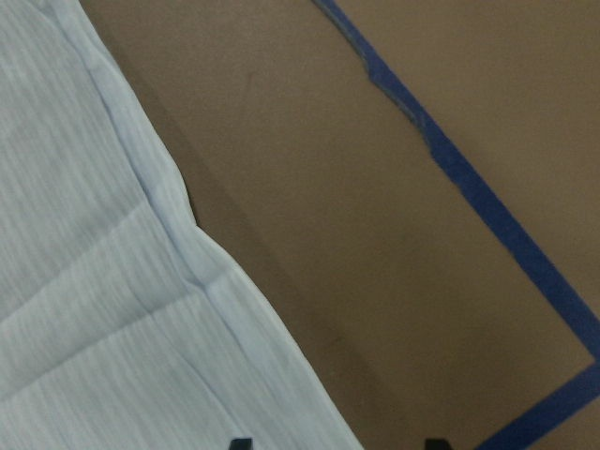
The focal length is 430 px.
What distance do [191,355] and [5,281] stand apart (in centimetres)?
9.1

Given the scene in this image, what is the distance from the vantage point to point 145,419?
0.172 metres

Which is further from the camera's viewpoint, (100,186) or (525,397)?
(100,186)

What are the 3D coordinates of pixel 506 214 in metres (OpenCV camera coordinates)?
(0.079, -0.004, 0.167)

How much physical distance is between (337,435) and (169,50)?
0.578 feet

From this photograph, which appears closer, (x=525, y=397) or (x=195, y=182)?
(x=525, y=397)

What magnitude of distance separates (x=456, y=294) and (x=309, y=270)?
0.057 metres

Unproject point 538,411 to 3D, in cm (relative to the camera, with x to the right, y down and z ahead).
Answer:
(8.6, 6.8, 15.7)

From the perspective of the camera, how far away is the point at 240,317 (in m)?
0.172

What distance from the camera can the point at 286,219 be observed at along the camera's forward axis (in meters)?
0.177

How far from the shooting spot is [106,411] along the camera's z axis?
174mm

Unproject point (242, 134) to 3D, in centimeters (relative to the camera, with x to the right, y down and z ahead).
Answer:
(-2.5, -3.8, 18.5)

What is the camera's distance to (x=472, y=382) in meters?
0.161

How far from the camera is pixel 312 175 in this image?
179 mm

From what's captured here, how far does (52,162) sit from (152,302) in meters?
0.078

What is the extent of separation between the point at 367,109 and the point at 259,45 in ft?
0.183

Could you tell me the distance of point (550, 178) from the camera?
0.167 meters

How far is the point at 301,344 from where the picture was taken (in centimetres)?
17.0

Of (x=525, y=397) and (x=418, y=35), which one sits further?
(x=418, y=35)

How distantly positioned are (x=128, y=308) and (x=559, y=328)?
0.167 metres

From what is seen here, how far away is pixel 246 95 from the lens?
0.613 feet
